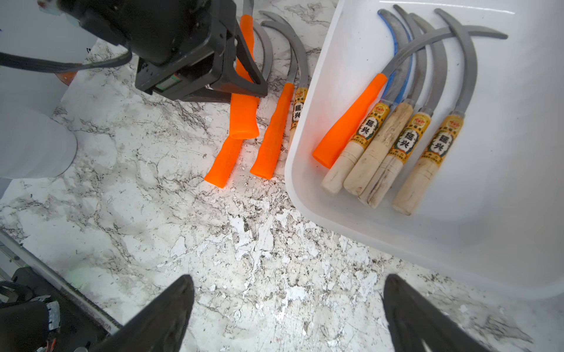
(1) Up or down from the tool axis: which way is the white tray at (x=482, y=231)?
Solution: Down.
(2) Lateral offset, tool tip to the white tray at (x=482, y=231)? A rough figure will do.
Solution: 0.22 metres to the right.
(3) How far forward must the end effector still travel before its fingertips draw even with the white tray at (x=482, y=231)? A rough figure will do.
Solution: 0.11 metres.
